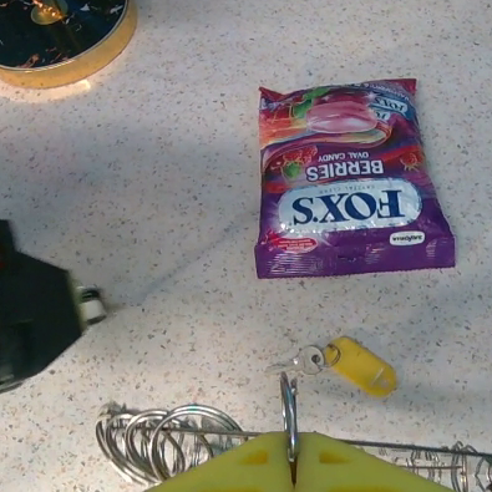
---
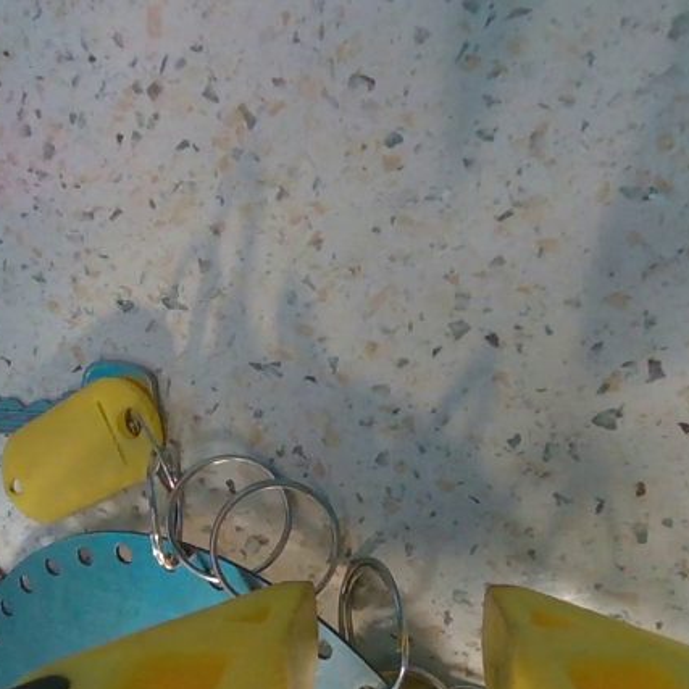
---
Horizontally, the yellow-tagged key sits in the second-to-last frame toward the right.
